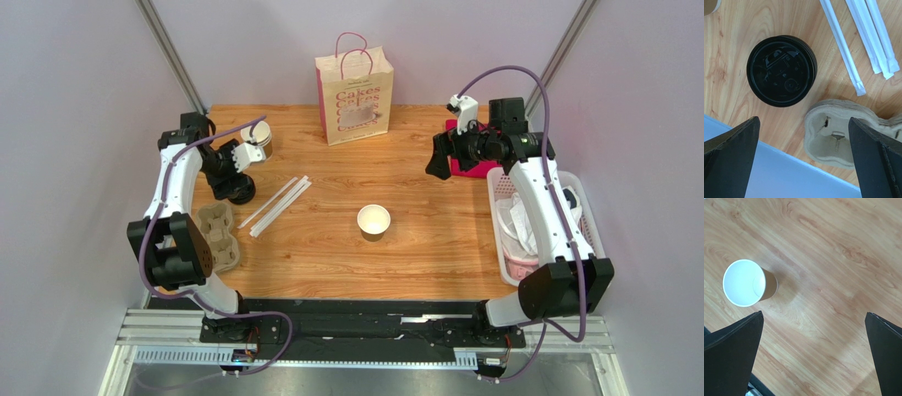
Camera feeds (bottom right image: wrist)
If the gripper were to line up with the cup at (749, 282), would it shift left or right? left
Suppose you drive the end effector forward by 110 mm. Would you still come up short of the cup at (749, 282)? yes
